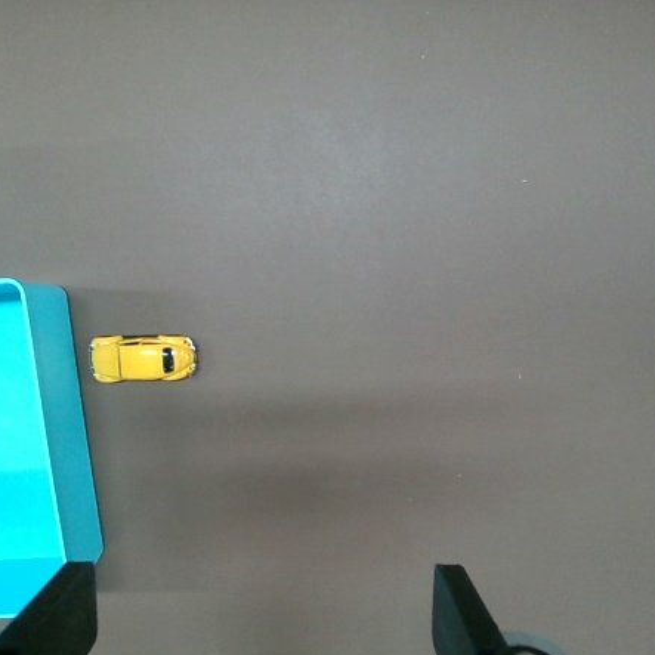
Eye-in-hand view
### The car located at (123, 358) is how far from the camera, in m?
The depth is 0.567 m.

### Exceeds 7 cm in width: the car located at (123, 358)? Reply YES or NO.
NO

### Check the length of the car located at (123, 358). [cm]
Somewhere around 10.6 cm.

